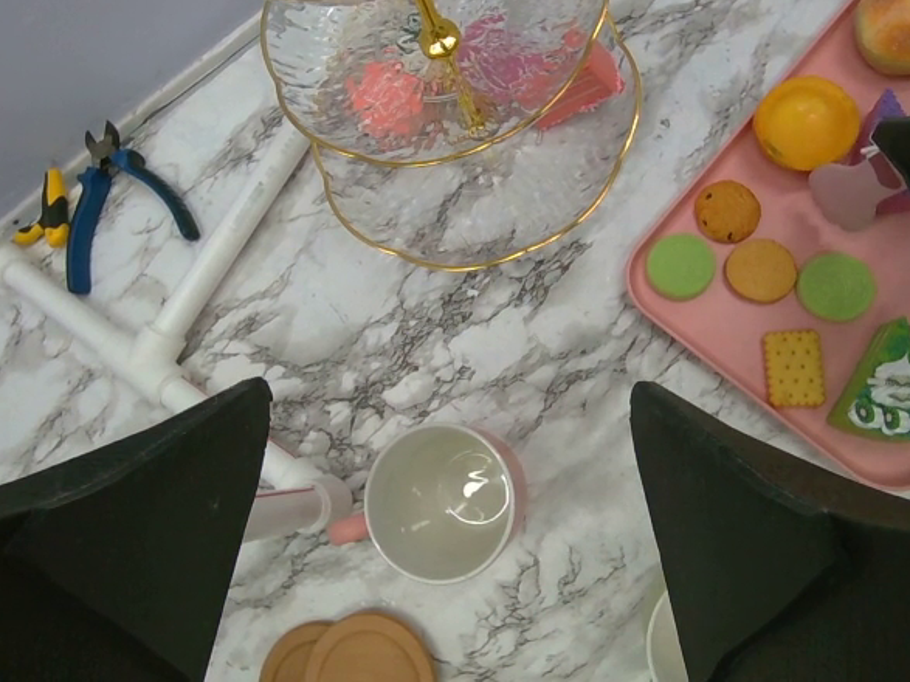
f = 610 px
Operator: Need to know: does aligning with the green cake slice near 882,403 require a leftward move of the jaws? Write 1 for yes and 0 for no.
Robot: 0
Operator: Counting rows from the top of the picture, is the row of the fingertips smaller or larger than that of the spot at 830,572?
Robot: smaller
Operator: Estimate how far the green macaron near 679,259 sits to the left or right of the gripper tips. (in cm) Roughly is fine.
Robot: right: 14
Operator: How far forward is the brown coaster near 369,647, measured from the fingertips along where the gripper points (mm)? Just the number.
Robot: 7
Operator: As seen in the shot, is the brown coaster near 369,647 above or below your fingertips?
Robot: below
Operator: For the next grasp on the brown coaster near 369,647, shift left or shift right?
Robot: left
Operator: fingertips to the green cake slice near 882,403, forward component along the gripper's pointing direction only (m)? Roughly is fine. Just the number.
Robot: 0.10
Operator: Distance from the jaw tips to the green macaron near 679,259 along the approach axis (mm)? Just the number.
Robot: 209
